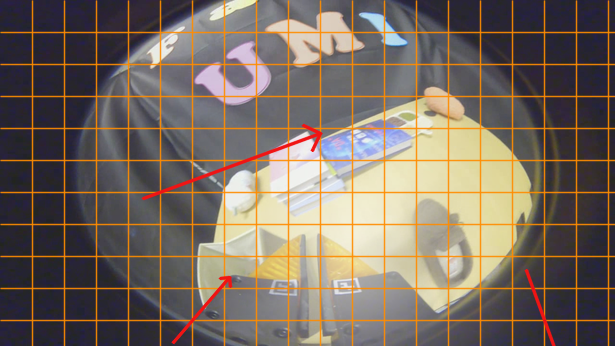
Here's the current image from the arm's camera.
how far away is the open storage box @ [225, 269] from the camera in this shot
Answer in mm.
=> 279
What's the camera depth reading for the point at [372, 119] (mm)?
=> 630
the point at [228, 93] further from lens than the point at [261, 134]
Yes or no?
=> No
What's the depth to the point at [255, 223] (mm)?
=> 503
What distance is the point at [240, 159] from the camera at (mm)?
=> 787
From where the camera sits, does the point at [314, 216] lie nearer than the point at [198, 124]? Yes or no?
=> Yes
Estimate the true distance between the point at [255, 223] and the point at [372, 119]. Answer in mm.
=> 685
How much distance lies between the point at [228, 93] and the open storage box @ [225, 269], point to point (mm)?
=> 764
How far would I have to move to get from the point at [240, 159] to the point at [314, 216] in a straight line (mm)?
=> 593
